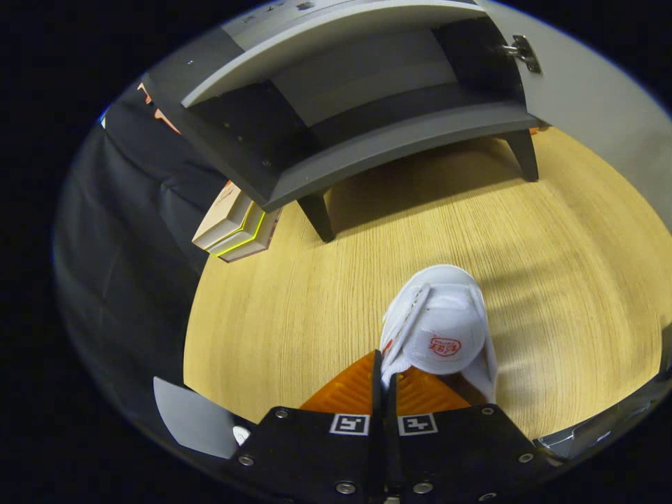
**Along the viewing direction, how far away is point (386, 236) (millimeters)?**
About 278 millimeters

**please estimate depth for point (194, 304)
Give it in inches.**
About 20 inches

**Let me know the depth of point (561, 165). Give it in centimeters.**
About 18 centimeters

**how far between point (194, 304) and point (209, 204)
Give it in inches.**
About 18 inches

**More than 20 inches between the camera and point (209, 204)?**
Yes

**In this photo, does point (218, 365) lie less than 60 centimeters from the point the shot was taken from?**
Yes

